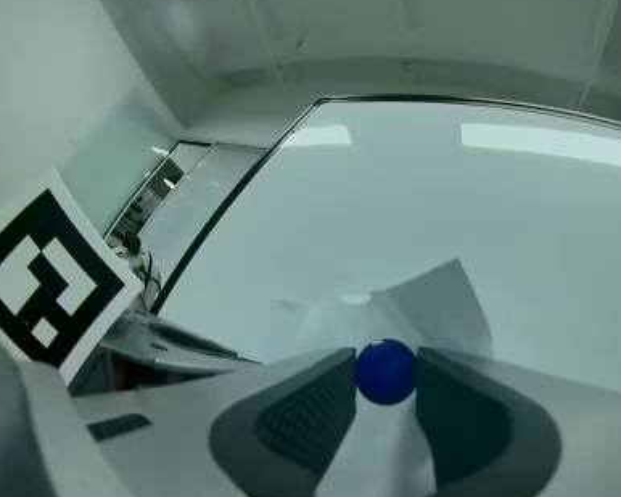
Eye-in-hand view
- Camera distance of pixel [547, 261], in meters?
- 0.128 m
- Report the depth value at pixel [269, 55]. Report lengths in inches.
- 84.3 in
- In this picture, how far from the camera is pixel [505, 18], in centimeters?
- 79.2 cm
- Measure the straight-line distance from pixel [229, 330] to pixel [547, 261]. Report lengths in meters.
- 0.290 m
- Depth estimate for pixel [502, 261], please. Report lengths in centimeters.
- 14.8 cm
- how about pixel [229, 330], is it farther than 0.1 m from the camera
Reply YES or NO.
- YES
